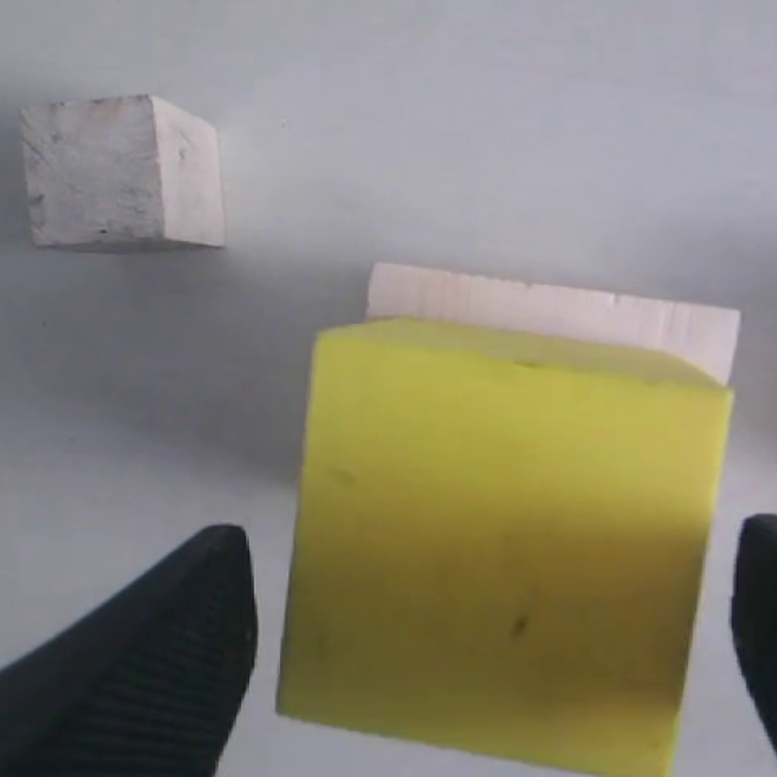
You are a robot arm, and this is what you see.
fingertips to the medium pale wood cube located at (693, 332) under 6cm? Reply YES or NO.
NO
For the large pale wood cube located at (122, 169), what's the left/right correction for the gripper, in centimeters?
left 9.8cm
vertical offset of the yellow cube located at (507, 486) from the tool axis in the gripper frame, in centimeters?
up 1.7cm
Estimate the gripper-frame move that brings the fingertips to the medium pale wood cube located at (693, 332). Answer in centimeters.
right 4.3cm, up 2.0cm, forward 5.8cm
